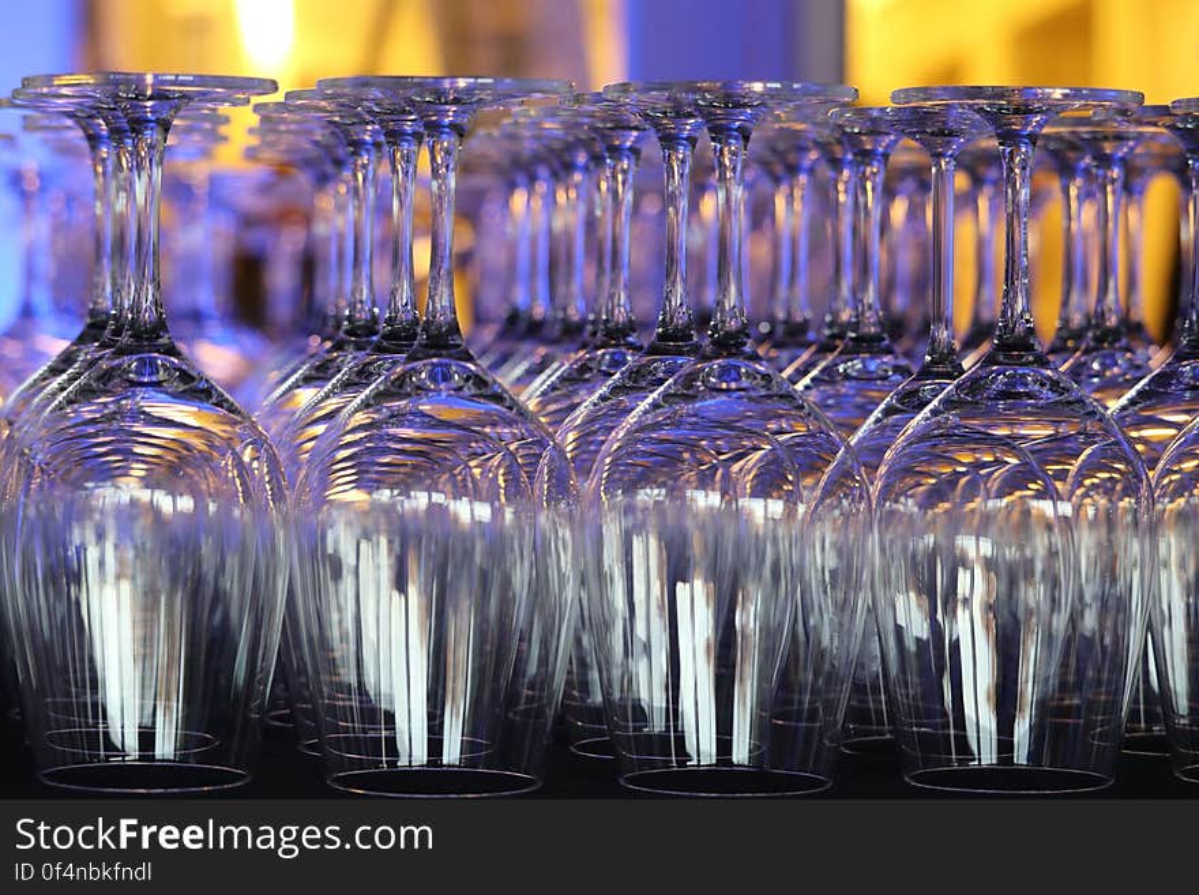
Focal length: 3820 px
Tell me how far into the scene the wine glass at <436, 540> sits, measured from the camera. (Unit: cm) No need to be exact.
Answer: Maybe 112 cm.
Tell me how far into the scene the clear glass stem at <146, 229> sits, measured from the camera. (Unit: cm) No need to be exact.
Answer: Maybe 114 cm.
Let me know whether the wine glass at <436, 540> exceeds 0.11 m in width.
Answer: no
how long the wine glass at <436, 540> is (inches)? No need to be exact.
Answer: It comes to about 8 in.
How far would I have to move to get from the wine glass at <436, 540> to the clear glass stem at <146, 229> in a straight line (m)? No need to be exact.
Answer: They're about 0.13 m apart.
